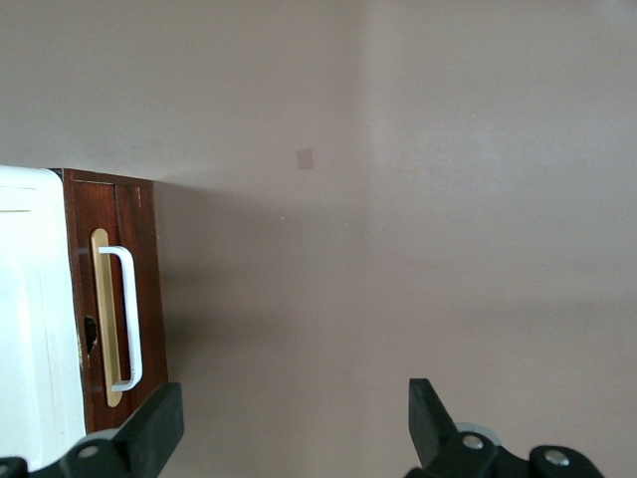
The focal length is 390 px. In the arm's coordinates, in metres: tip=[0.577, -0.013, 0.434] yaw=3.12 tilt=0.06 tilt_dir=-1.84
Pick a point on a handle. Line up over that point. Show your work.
Handle: pixel (130, 316)
Spot straight below the gripper: (308, 247)
Gap right in the picture: about -0.201 m
Gap up in the picture: about -0.058 m
Picture right, in the arm's axes = (cos(yaw), sin(yaw)) = (cos(3.12), sin(3.12)) = (-1.000, 0.022)
Picture up, in the arm's axes = (-sin(yaw), cos(yaw)) = (-0.022, -1.000)
Move = gap right * picture right + gap up * picture up = -0.201 * (-1.000, 0.022) + (-0.058) * (-0.022, -1.000) = (0.202, 0.054) m
Target = tip + move = (0.577, -0.013) + (0.202, 0.054) = (0.779, 0.041) m
Length of the move = sqrt(0.202^2 + 0.054^2) = 0.209 m
Lined up already (within 0.02 m)? 0.209 >= 0.02, so no
